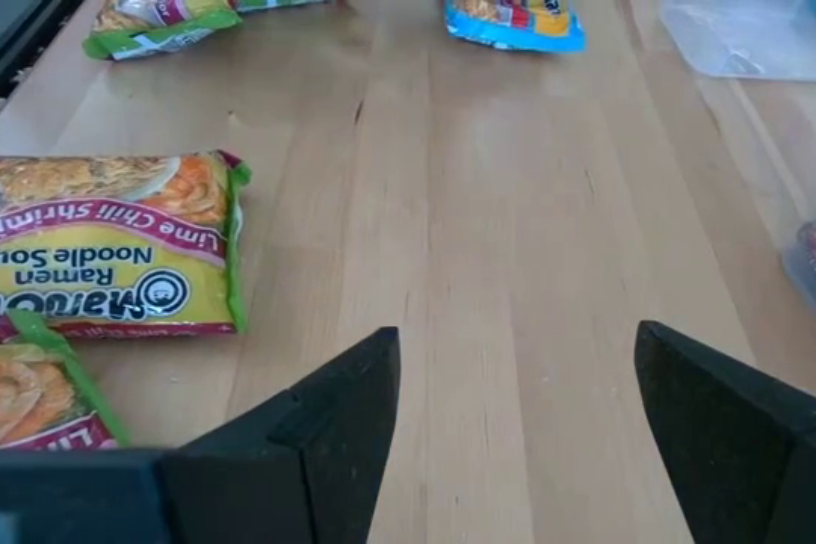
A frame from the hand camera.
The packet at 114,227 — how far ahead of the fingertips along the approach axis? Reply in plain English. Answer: Projected onto the approach axis, the distance from the fingertips to the packet at 114,227 comes to 5.0 in.
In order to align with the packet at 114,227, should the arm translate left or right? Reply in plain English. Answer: To center on the packet at 114,227, the arm must translate left.
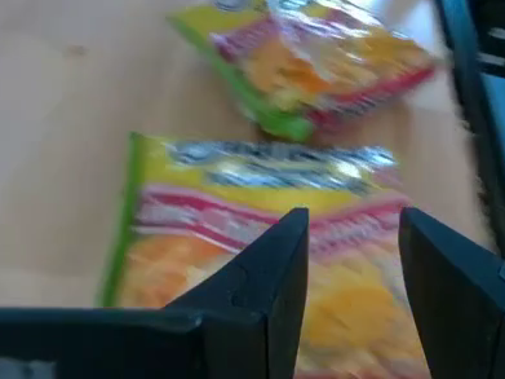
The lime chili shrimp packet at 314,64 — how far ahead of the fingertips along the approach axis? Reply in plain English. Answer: Projected onto the approach axis, the distance from the fingertips to the lime chili shrimp packet at 314,64 comes to 5.0 in.
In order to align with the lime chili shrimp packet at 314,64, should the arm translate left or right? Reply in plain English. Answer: To center on the lime chili shrimp packet at 314,64, the arm must translate left.
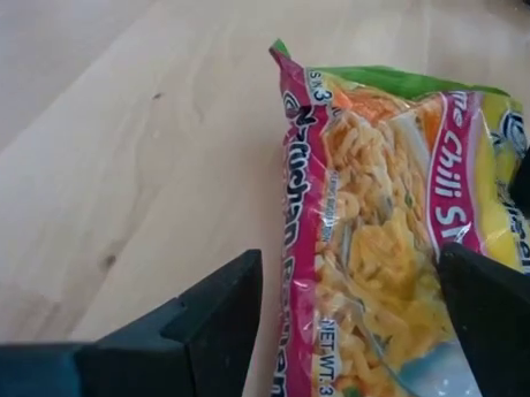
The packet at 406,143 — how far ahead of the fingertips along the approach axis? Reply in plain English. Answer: Projected onto the approach axis, the distance from the fingertips to the packet at 406,143 comes to 0.9 in.
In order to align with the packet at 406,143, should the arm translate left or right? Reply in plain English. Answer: To center on the packet at 406,143, the arm must translate right.
